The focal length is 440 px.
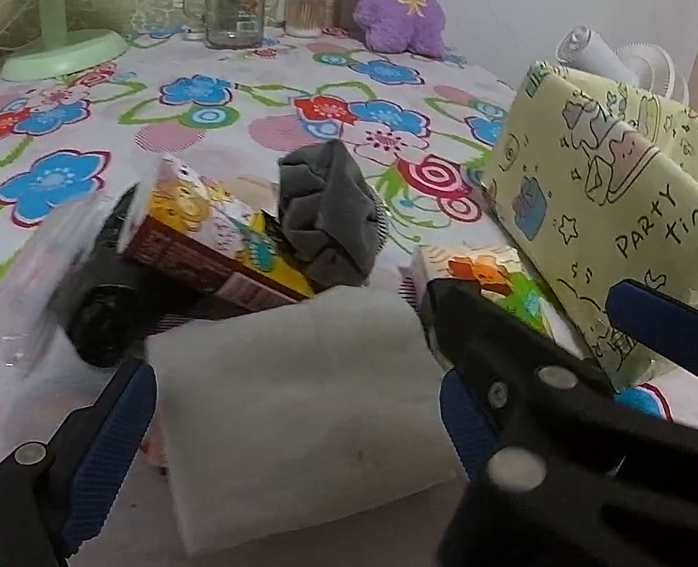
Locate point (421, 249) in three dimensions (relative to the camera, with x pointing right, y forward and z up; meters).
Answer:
(0.034, 0.203, 0.015)

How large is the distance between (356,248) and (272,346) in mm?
52

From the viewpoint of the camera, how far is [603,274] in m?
0.184

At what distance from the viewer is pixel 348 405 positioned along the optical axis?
12.9 cm

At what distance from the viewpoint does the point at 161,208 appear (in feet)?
0.451

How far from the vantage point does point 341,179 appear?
0.166 meters

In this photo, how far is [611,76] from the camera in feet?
2.122

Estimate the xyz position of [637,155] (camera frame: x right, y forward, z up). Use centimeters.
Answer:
(12.5, 15.4, 5.0)

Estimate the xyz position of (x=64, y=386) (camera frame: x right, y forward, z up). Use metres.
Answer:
(-0.110, 0.146, -0.043)

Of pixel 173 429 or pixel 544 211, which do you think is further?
pixel 544 211

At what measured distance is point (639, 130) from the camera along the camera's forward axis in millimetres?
263

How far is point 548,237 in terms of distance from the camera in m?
0.219

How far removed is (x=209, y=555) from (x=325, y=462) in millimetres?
51

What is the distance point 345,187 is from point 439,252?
0.061 m

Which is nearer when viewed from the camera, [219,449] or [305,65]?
[219,449]

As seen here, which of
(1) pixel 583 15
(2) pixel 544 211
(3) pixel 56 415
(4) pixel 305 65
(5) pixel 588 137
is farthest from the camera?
(1) pixel 583 15

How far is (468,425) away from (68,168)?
0.290 m

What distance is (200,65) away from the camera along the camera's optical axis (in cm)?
42.4

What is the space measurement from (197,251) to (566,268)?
17.5cm

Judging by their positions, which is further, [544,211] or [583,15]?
[583,15]

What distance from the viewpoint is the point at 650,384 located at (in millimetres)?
188

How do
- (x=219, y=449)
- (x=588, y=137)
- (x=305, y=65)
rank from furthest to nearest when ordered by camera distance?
(x=305, y=65), (x=588, y=137), (x=219, y=449)

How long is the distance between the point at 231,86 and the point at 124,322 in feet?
1.034
